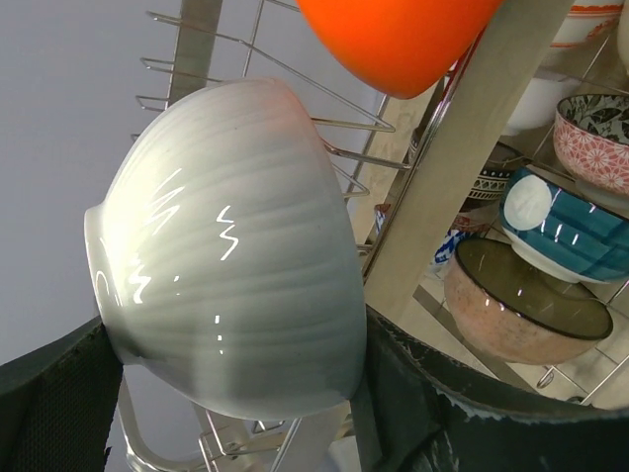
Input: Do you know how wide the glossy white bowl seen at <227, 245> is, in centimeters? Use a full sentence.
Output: A gripper closing on the glossy white bowl seen at <227, 245> needs an opening of about 6.8 centimeters.
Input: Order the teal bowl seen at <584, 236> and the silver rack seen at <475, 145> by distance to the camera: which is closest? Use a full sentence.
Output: The teal bowl seen at <584, 236> and the silver rack seen at <475, 145> differ in depth, and the closer of them is the silver rack.
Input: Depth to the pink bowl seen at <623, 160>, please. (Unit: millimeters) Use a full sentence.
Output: Along the camera's viewing axis, the pink bowl seen at <623, 160> is 267 millimeters out.
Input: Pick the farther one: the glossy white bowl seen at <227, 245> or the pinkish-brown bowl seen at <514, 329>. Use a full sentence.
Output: Measured from the camera, the farther of the glossy white bowl seen at <227, 245> and the pinkish-brown bowl seen at <514, 329> is the pinkish-brown bowl.
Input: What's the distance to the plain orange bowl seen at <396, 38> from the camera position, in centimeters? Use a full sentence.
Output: The estimated depth of the plain orange bowl seen at <396, 38> from the camera is 9.6 centimeters.
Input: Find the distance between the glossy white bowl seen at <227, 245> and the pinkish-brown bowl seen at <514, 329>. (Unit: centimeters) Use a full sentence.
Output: The Euclidean distance from the glossy white bowl seen at <227, 245> to the pinkish-brown bowl seen at <514, 329> measures 30.2 centimeters.
